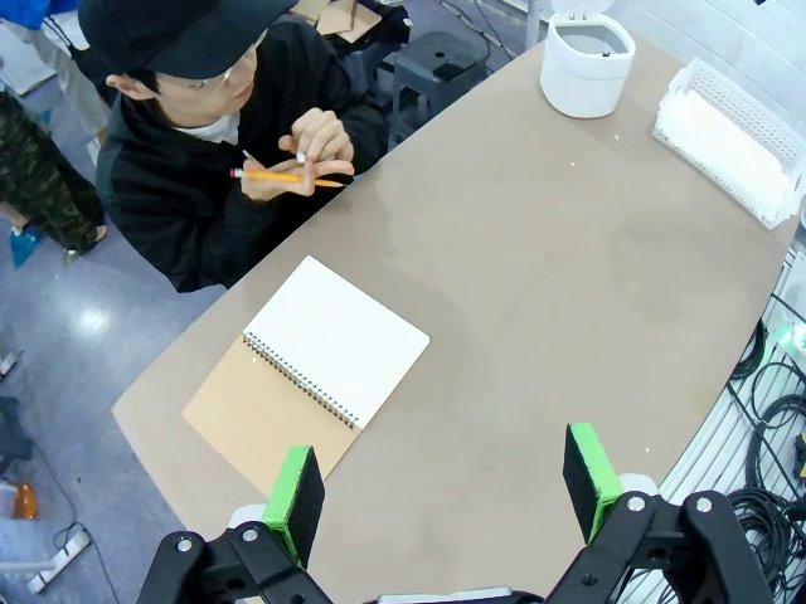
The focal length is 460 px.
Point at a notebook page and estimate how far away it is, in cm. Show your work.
Pixel: (340, 339)
Edges: (305, 377), (371, 298)
Span in the image = sqrt((371 - 305)^2 + (377 - 298)^2) = 103 px
Actual span ≈ 13.3 cm
Depth = focal length * actual span / span in the image = 460 * 13.3 / 103 = 59.4 cm
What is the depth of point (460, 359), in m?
0.556
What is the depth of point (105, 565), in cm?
125.4
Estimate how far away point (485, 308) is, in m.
0.575
